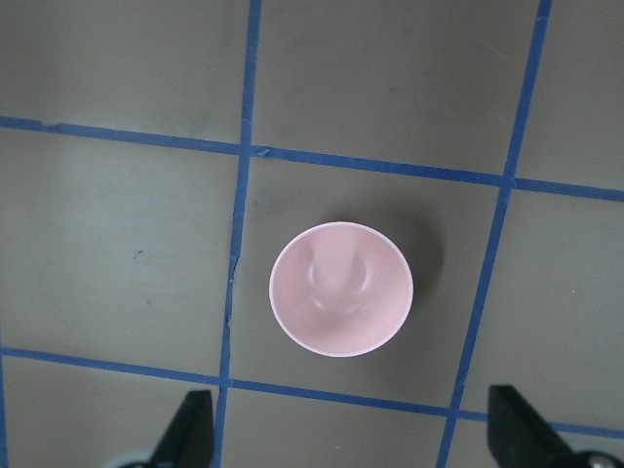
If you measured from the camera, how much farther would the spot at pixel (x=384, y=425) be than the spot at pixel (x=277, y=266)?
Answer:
0.092m.
